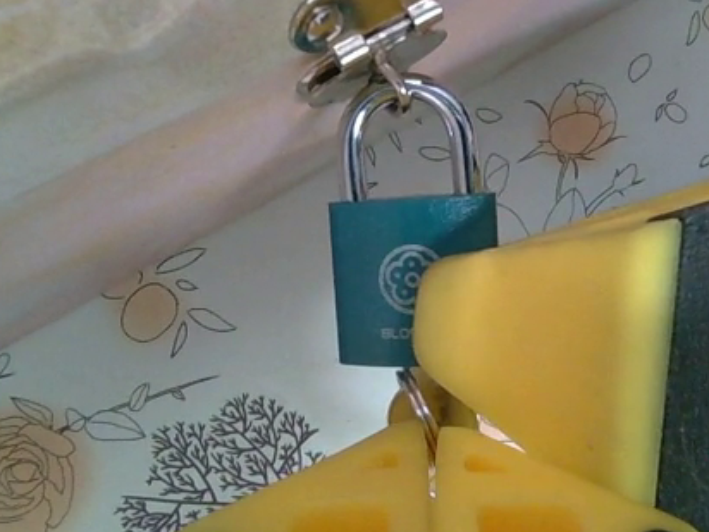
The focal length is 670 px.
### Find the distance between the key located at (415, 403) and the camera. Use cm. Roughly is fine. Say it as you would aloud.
Ten centimetres

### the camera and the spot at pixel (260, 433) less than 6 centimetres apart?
No

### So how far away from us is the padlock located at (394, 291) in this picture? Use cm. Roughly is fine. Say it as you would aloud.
Ten centimetres

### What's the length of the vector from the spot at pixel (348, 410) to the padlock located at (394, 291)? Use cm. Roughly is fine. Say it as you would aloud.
Six centimetres

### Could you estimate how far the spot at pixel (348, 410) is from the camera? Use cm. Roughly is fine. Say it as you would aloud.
Fourteen centimetres

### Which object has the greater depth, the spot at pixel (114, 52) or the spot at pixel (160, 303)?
The spot at pixel (160, 303)

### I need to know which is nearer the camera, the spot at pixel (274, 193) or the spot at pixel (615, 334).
The spot at pixel (615, 334)

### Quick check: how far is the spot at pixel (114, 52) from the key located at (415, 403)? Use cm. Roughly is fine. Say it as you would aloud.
Six centimetres

